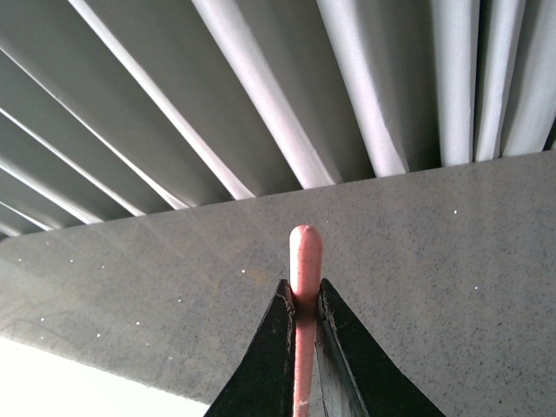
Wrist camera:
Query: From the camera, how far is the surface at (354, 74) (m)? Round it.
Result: 0.41
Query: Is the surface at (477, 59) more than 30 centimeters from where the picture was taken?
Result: Yes
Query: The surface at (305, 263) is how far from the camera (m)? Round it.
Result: 0.09
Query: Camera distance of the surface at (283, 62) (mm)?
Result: 424
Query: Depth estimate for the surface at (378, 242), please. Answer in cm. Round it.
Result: 48
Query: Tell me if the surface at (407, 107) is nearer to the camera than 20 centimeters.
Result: No
